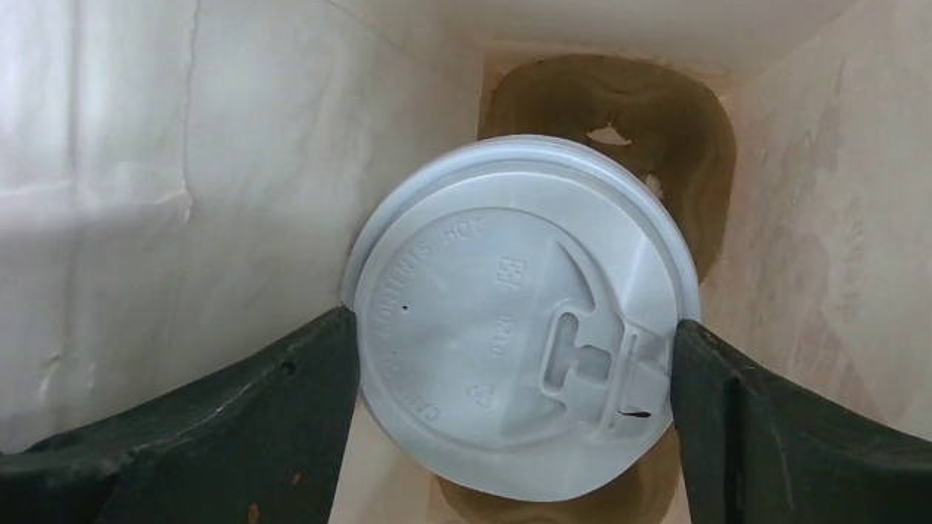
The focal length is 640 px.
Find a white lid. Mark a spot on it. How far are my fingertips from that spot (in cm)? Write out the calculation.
Where the fingertips would meet: pixel (512, 326), depth ≈ 14.9 cm
White lid: pixel (519, 276), depth ≈ 14.3 cm
Forward = object depth - fingertip depth = 14.3 - 14.9 = -0.6 cm
Right of the fingertips ≈ 0.2 cm
Down from the fingertips ≈ -1.2 cm
Total distance = sqrt(forward^2 + right^2 + down^2) = sqrt((-0.6)^2 + 0.2^2 + (-1.2)^2) = 1.4 cm
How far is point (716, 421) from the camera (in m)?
0.105
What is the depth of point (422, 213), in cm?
14.1
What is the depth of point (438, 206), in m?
0.140
